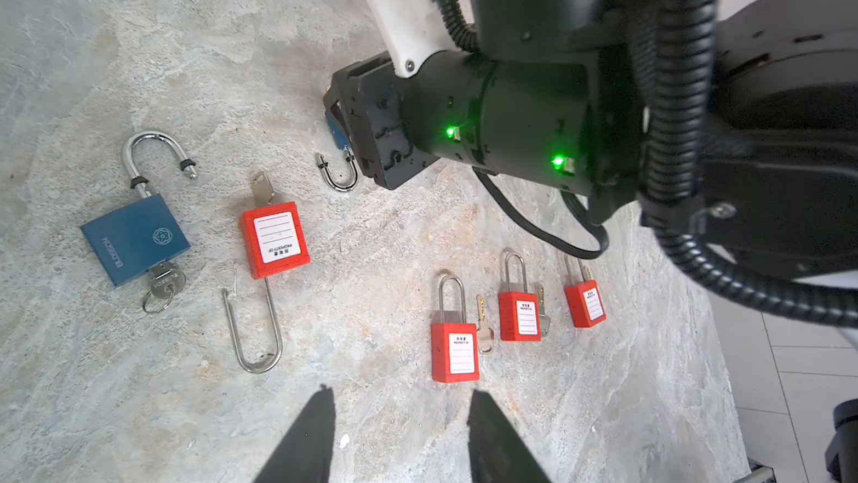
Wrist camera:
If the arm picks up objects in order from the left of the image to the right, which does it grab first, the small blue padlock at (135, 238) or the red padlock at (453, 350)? the small blue padlock
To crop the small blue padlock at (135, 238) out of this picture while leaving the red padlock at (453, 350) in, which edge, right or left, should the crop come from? left
